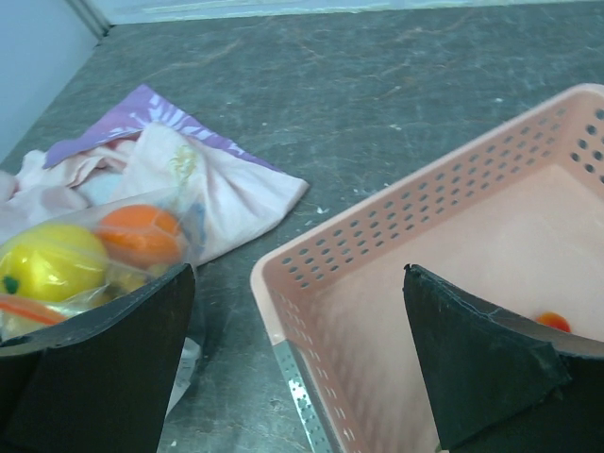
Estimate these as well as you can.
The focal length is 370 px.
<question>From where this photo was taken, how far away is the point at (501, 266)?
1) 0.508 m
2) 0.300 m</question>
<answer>2</answer>
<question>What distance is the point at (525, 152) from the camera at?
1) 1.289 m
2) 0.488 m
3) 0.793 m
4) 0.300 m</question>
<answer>4</answer>
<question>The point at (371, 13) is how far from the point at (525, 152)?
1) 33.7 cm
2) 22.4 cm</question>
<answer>1</answer>
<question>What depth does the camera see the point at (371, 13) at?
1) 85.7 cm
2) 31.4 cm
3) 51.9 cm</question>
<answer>3</answer>
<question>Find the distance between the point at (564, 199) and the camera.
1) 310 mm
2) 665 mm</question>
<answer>1</answer>
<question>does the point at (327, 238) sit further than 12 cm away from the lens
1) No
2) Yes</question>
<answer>2</answer>
